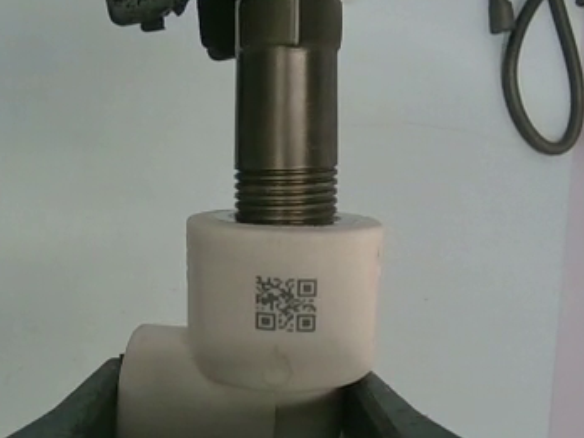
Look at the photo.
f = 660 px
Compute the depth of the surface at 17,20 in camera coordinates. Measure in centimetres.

about 37.5 cm

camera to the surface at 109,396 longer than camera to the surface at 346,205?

no

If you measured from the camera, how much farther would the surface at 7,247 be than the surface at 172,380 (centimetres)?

about 24.9 cm

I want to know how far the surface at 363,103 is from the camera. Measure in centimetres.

about 55.2 cm

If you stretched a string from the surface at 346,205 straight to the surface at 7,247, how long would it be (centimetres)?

about 27.0 cm

